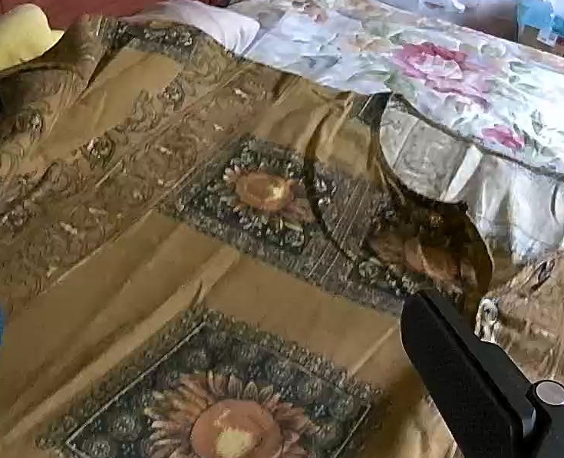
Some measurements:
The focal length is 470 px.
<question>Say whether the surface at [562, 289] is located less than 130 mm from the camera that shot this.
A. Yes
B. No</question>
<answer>B. No</answer>
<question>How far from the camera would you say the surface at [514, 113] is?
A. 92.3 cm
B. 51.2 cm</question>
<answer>A. 92.3 cm</answer>
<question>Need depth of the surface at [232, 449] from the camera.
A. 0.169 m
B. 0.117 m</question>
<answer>A. 0.169 m</answer>
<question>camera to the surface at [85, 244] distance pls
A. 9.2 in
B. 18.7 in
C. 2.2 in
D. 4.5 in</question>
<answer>A. 9.2 in</answer>
